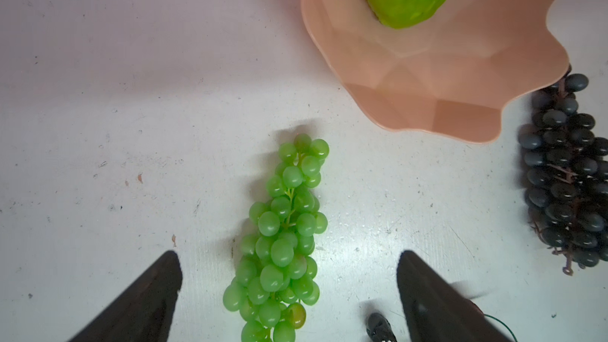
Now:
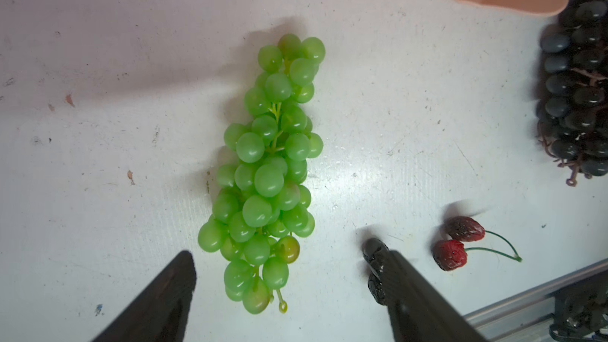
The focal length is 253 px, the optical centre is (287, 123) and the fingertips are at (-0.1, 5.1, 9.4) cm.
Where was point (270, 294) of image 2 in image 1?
out of view
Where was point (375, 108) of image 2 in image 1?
[373, 192]
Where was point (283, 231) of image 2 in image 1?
[292, 298]
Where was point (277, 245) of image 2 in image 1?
[287, 311]
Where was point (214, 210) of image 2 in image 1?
[236, 274]
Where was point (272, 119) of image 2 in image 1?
[286, 200]
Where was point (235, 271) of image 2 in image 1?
[250, 330]
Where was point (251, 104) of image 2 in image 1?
[271, 188]
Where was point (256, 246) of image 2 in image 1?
[269, 309]
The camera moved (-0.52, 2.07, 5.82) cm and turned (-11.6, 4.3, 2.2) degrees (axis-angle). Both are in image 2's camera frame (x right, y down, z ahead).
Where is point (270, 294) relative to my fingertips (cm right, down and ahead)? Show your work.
Same point in image 1: out of view, so can't triangulate
Depth by eye ≈ 17.2 cm
Right of the camera ≈ -1.1 cm
Down from the camera ≈ 10.9 cm
From the fingertips = (right, down, depth) - fingertips = (-1.1, 10.9, 17.2) - (-0.1, 5.1, 9.4) = (-1.0, 5.8, 7.8) cm
Would the fingertips close on that exact spot? no
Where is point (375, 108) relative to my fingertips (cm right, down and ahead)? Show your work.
Same point in image 1: (373, 192)
Lens distortion: small, but non-square pixels can throw off triangulation
Depth by eye ≈ 22.2 cm
Right of the camera = (x - centre x) · depth / focal length = (375 - 287) · 22.2 / 253 = 7.7 cm
Down from the camera = (y - centre y) · depth / focal length = (108 - 123) · 22.2 / 253 = -1.3 cm
From the fingertips = (right, down, depth) - fingertips = (7.7, -1.3, 22.2) - (-0.1, 5.1, 9.4) = (7.8, -6.4, 12.8) cm
Would the fingertips close on that exact spot? no
